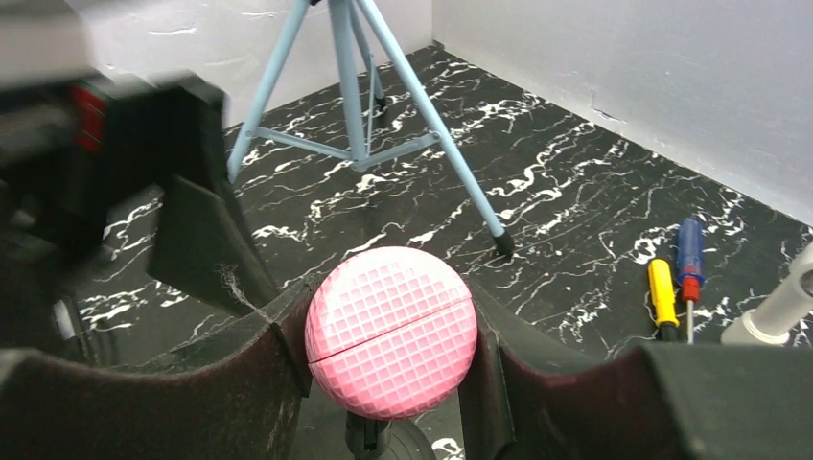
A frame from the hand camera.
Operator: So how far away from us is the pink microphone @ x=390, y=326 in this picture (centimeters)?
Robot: 10 cm
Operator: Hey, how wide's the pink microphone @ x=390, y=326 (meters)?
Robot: 0.04 m
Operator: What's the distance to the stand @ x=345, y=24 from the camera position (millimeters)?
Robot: 395 mm
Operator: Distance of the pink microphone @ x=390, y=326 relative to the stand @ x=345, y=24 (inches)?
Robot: 15 in
